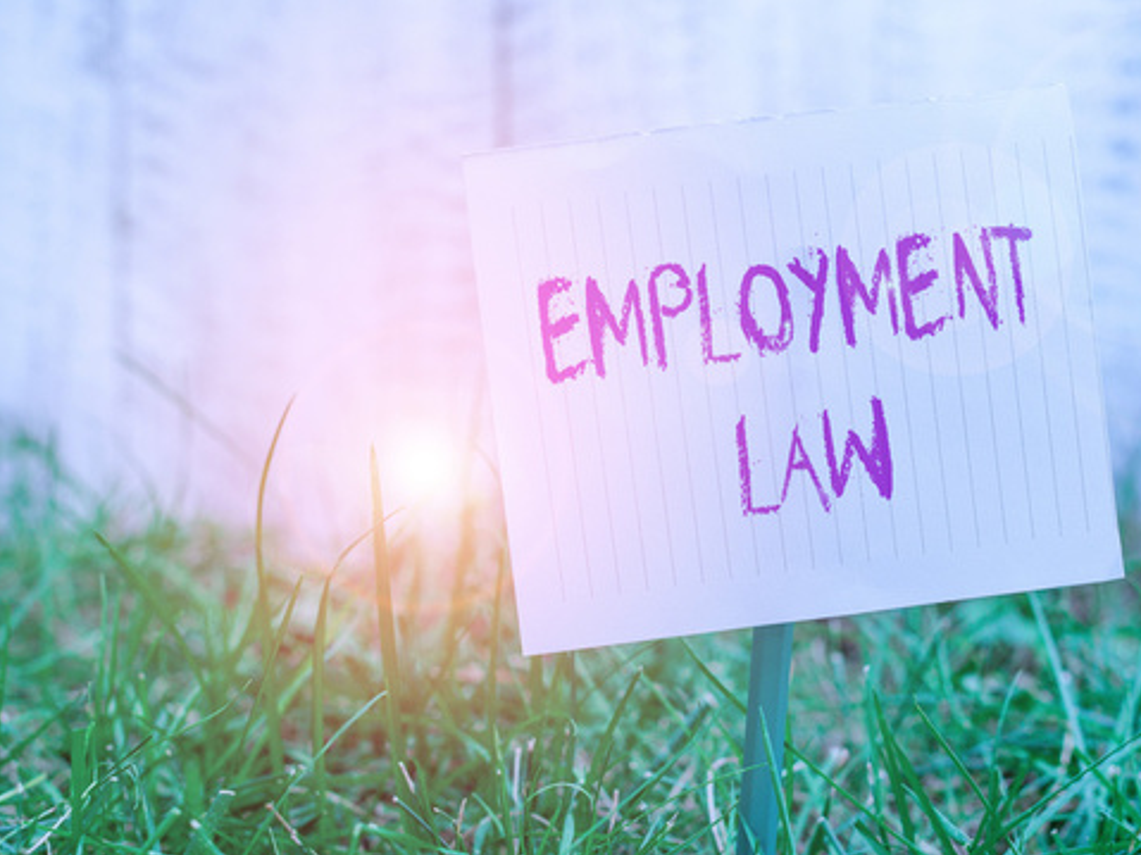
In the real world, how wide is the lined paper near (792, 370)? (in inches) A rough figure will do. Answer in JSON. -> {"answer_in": 6}
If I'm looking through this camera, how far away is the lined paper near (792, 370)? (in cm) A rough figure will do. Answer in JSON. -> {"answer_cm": 39}
